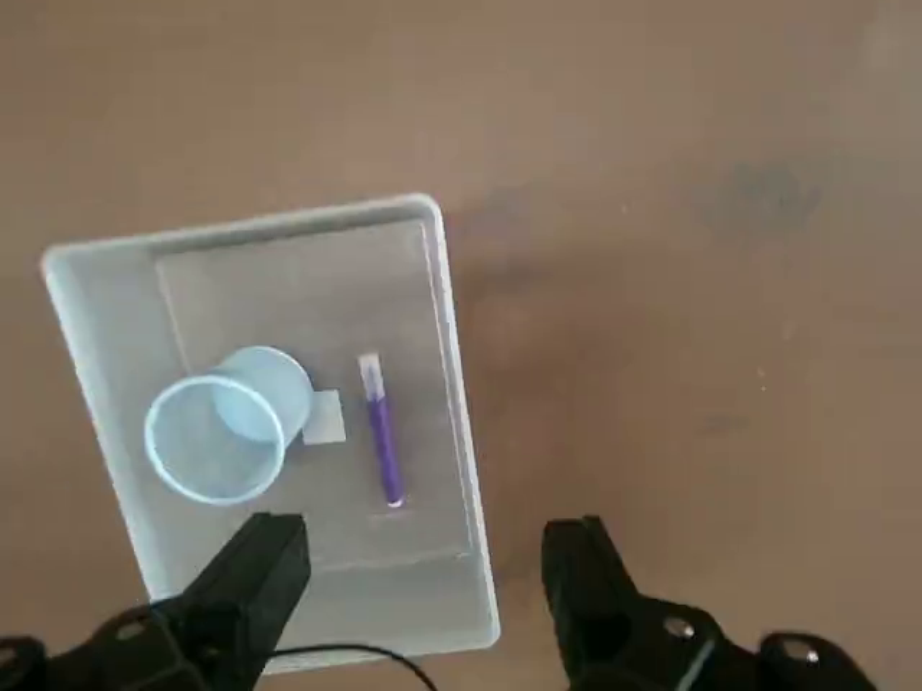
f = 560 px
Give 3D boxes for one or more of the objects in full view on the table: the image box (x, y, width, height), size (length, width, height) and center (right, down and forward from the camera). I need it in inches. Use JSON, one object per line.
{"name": "white plastic tray", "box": [43, 194, 457, 461], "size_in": [12.7, 9.9, 4.0], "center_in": [-4.7, 2.8, 16.3]}

